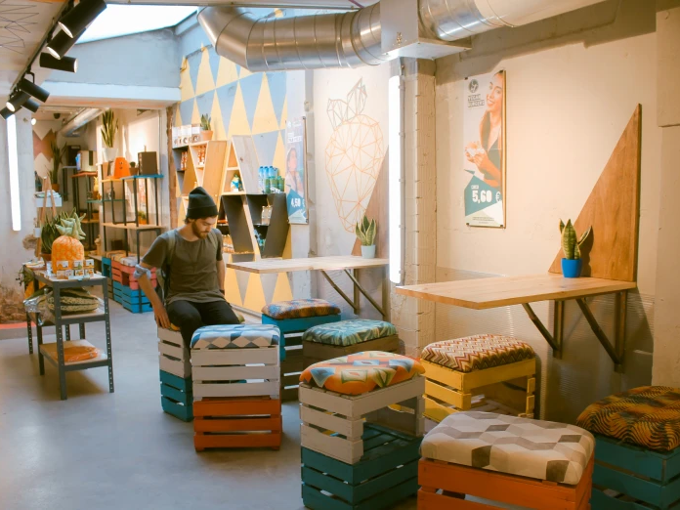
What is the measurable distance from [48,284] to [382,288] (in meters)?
2.55

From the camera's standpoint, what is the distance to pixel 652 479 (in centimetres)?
240

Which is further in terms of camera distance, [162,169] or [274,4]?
[162,169]

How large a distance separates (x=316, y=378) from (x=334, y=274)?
8.84ft

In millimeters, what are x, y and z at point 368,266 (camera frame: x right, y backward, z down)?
(214, -4692, 84)

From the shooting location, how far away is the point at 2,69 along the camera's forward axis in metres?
5.90

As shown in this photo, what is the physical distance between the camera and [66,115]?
1276 cm

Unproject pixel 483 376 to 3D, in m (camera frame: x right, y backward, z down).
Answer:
(0.78, -3.44, 0.66)

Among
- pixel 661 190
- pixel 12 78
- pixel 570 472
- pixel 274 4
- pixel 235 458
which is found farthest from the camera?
pixel 12 78

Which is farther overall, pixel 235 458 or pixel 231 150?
pixel 231 150

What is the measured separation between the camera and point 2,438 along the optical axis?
3.85 meters

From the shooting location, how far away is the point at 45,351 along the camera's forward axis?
16.5ft

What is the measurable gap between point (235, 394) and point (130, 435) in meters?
0.82

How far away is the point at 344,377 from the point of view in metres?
2.73

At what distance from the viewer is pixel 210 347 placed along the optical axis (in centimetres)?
355

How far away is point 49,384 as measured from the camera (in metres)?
4.98

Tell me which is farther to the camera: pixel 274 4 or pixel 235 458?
pixel 274 4

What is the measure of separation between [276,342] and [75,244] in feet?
7.24

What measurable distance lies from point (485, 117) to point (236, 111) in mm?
3660

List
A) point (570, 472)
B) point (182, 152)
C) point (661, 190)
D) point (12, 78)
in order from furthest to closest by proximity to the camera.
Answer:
point (182, 152), point (12, 78), point (661, 190), point (570, 472)

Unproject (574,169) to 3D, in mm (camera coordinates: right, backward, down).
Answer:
(1285, -3461, -468)

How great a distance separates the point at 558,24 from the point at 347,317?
2835mm

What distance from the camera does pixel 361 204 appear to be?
5066 mm
